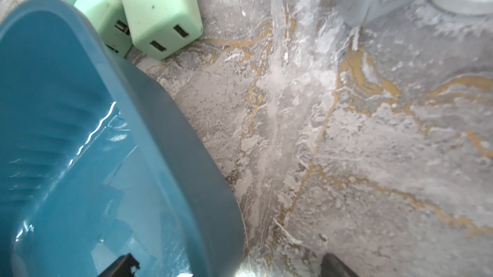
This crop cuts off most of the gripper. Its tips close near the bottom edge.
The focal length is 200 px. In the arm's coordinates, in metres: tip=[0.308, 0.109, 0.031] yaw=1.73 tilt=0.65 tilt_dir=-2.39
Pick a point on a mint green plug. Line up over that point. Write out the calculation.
Mint green plug: pixel (159, 1)
Going straight down, the gripper lands at: (244, 251)
Offset right in the picture ≈ -0.040 m
Offset up in the picture ≈ 0.129 m
Picture right, in the arm's axes = (cos(yaw), sin(yaw)) = (cos(1.73), sin(1.73)) = (-0.159, 0.987)
Picture up, in the arm's axes = (-sin(yaw), cos(yaw)) = (-0.987, -0.159)
Move = offset right × picture right + offset up × picture up = -0.040 × (-0.159, 0.987) + 0.129 × (-0.987, -0.159) = (-0.121, -0.060) m
Goal = tip + move = (0.308, 0.109) + (-0.121, -0.060) = (0.187, 0.049) m
Distance to move = √((-0.121)² + (-0.060)²) = 0.135 m
Lined up to begin with (within 0.02 m)? 0.135 ≥ 0.02, so no
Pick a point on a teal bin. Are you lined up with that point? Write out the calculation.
Teal bin: pixel (88, 176)
Going straight down, the gripper lands at: (244, 251)
Offset right in the picture ≈ -0.135 m
Offset up in the picture ≈ 0.036 m
Picture right, in the arm's axes = (cos(yaw), sin(yaw)) = (cos(1.73), sin(1.73)) = (-0.159, 0.987)
Picture up, in the arm's axes = (-sin(yaw), cos(yaw)) = (-0.987, -0.159)
Move = offset right × picture right + offset up × picture up = -0.135 × (-0.159, 0.987) + 0.036 × (-0.987, -0.159) = (-0.014, -0.139) m
Goal = tip + move = (0.308, 0.109) + (-0.014, -0.139) = (0.294, -0.030) m
Distance to move = √((-0.014)² + (-0.139)²) = 0.140 m
Lined up (within 0.02 m)? 0.140 ≥ 0.02, so no
